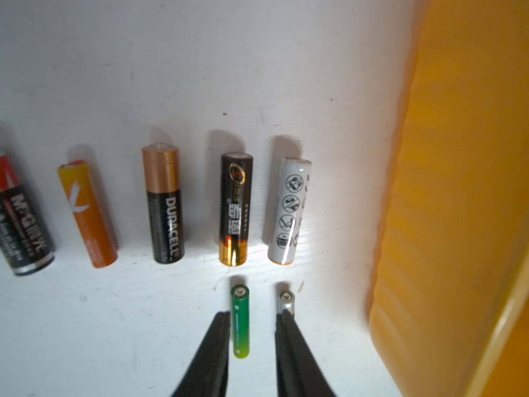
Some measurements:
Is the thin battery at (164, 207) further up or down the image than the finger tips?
up
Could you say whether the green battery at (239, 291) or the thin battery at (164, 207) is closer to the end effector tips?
green battery
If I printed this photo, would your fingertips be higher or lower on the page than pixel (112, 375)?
higher
